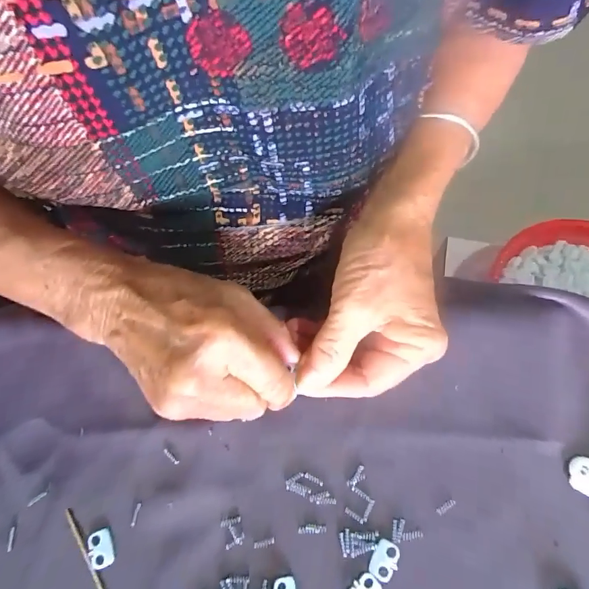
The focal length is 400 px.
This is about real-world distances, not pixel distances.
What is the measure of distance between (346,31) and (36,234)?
0.181 metres

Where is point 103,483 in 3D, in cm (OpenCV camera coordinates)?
(-11.2, 11.1, 23.5)

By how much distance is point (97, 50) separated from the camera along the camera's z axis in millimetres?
151

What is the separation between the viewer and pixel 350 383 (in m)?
0.218

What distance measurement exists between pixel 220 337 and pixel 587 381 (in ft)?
0.747

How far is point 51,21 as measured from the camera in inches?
5.58

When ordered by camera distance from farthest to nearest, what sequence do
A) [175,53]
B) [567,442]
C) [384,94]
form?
[567,442], [384,94], [175,53]

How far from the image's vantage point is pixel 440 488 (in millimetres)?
228

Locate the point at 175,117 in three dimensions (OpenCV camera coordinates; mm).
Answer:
(-57, -85, 192)

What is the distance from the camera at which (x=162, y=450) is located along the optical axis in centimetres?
24.1

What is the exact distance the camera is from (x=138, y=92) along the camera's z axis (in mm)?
171

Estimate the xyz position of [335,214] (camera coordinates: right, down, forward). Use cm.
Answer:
(2.6, -5.2, 25.9)

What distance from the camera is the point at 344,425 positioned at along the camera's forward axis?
0.798 ft

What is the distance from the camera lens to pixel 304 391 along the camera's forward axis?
220mm

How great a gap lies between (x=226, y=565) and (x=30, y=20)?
0.858 ft

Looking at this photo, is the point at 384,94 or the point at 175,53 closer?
the point at 175,53

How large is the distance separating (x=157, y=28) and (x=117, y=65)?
0.070 feet

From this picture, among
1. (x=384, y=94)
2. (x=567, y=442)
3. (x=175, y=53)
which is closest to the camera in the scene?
(x=175, y=53)

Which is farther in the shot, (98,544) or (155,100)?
(98,544)

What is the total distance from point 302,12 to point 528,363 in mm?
233

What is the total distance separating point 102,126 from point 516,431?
10.77 inches

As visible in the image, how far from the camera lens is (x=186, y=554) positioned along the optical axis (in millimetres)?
219

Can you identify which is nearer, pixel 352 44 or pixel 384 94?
pixel 352 44
